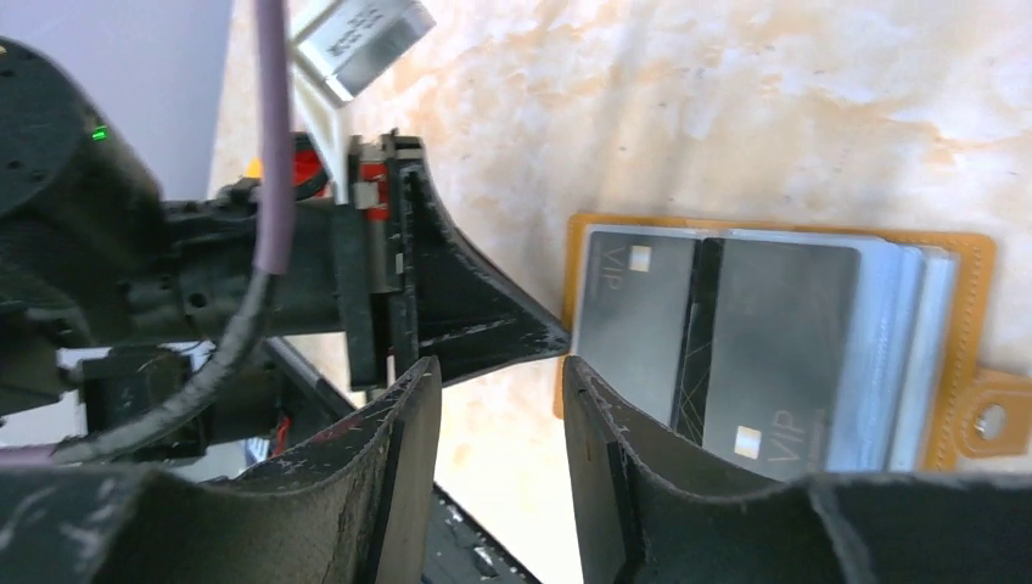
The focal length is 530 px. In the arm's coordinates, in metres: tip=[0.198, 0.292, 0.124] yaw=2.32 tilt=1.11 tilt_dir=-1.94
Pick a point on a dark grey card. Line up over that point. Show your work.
Dark grey card: pixel (628, 327)
Where the gripper would land: (663, 355)
Offset right in the image ~ -0.016 m
Offset up in the image ~ 0.012 m
Image right, in the arm's axes = (cos(yaw), sin(yaw)) = (cos(2.32), sin(2.32)) = (-0.681, 0.732)
Image up, in the arm's axes = (-sin(yaw), cos(yaw)) = (-0.732, -0.681)
Move = offset right * image right + offset up * image up = -0.016 * (-0.681, 0.732) + 0.012 * (-0.732, -0.681) = (0.002, -0.020) m
New position = tip + move = (0.198, 0.292) + (0.002, -0.020) = (0.200, 0.272) m
Length of the move = sqrt(0.002**2 + (-0.020)**2) = 0.02010 m
Already lined up (within 0.02 m)? 0.02010 >= 0.02, so no
